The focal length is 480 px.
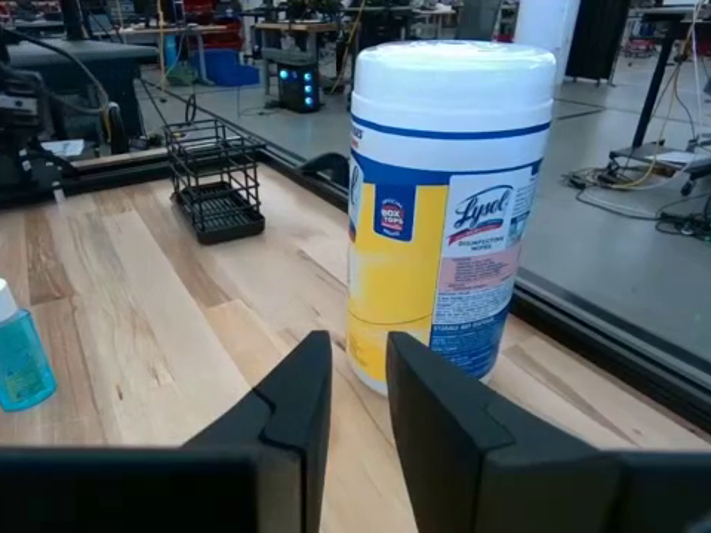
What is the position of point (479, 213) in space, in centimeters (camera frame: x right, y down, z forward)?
(6.2, -2.7, 25.1)

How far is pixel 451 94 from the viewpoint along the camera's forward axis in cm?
22.2

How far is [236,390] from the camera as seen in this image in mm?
327

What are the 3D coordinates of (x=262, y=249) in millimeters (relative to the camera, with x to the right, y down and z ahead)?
(-102, -19, 516)

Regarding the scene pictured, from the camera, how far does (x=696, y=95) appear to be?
13.009 ft

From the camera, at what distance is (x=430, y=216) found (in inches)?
9.99

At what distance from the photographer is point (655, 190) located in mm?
3304

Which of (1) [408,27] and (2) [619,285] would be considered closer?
(2) [619,285]

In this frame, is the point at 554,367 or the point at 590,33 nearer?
the point at 554,367

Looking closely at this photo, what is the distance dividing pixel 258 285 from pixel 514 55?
300 millimetres

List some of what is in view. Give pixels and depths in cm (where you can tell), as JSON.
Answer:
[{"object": "yellow-labelled wipes tub", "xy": [454, 222], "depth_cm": 25.4}, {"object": "small black wire basket", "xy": [217, 185]}]

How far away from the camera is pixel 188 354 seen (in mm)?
358

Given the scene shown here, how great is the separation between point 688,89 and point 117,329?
15.917ft

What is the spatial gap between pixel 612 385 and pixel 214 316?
1.012 feet

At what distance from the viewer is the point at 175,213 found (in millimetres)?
597

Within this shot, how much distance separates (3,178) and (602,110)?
553.6cm

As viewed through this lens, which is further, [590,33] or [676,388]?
[590,33]

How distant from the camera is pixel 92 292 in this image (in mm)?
430
